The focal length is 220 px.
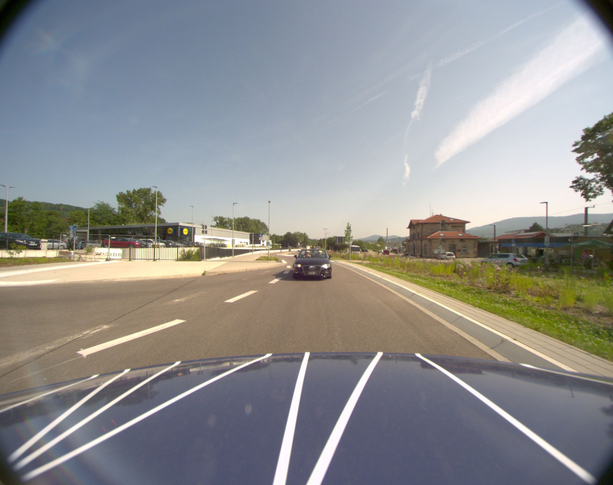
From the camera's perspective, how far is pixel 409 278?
11.1 meters

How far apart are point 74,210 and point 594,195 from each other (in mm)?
128817

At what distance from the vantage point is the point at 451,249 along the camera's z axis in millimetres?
46822

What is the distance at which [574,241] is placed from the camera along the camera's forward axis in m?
24.5

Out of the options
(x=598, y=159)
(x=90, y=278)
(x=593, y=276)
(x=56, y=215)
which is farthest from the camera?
(x=56, y=215)

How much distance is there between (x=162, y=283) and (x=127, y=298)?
2.58m

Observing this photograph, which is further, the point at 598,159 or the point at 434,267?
the point at 598,159

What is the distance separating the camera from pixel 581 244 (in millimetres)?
21057

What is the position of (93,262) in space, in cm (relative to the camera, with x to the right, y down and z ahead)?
(-1713, 139, 1724)

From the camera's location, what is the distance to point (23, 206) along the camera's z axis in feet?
215

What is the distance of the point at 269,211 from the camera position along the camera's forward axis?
927 inches

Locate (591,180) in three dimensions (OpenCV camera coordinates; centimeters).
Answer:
(3190, -720, 2420)

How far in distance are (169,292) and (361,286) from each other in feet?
23.6

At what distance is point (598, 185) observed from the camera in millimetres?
24374

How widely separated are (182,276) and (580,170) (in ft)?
140

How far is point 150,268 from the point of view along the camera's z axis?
13.5 m

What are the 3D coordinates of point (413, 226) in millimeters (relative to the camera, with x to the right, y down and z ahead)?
(30129, -5193, 61309)

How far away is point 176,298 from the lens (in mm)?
6941

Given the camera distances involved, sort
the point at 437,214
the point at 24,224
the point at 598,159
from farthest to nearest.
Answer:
1. the point at 24,224
2. the point at 437,214
3. the point at 598,159

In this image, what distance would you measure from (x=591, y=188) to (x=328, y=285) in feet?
118

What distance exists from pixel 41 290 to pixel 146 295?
4.01 m

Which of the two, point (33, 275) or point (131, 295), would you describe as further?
point (33, 275)
